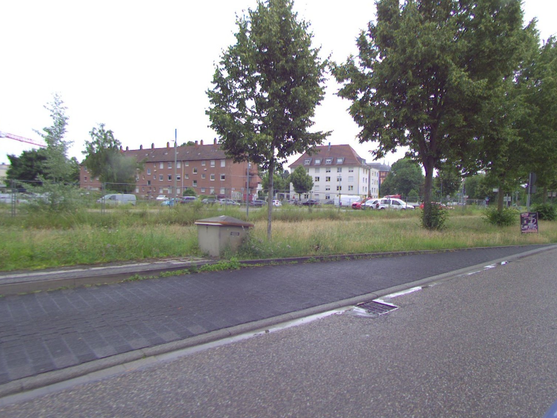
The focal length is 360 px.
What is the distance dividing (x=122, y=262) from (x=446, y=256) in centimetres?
831

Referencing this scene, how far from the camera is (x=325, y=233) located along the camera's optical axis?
12430 mm

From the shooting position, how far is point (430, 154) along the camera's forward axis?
56.7 ft

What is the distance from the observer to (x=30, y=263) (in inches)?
283

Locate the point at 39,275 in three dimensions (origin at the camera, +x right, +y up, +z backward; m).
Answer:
(-3.93, -1.05, -6.10)

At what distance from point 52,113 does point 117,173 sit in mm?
50275

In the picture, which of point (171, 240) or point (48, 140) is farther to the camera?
point (48, 140)

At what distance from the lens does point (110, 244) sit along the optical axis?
27.7 feet

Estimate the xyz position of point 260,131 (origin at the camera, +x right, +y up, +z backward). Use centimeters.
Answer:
(-54, 220, -1079)

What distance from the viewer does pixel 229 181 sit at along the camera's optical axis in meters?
74.8

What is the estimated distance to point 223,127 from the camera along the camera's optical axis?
1008cm

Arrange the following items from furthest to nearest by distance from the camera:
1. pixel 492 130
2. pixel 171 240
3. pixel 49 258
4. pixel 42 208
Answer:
1. pixel 492 130
2. pixel 42 208
3. pixel 171 240
4. pixel 49 258

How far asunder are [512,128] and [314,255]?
16419mm

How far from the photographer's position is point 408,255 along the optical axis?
33.4 ft

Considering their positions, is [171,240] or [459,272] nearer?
[459,272]

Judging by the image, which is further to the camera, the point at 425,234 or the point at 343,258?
the point at 425,234

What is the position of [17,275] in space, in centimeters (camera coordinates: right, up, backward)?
(-430, -105, -611)

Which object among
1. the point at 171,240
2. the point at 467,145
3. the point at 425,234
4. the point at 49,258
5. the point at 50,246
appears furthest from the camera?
the point at 467,145

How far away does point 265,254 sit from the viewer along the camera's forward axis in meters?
8.59

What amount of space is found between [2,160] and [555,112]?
267ft

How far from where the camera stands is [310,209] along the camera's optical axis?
88.2 ft

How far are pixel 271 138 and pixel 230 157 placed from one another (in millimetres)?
1286

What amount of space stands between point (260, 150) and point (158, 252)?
11.4ft
